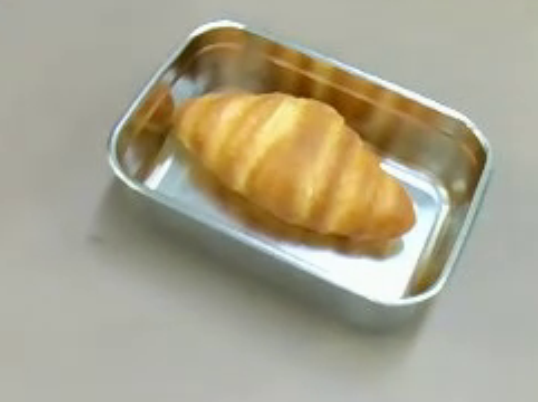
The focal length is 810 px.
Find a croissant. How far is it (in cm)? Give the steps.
Position in the image: (282, 150)
Edges: (201, 97), (406, 228)
Size in the image = √((406 - 201)² + (228 - 97)²) = 243 px
Real size ≈ 13.5 cm
Distance from the camera = focal length × real size / size in the image = 810 × 13.5 / 243 = 45.0 cm
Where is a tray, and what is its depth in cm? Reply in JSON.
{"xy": [431, 146], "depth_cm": 45.2}
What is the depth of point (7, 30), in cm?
50.9
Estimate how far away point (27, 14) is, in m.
0.516
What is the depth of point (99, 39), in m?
0.511
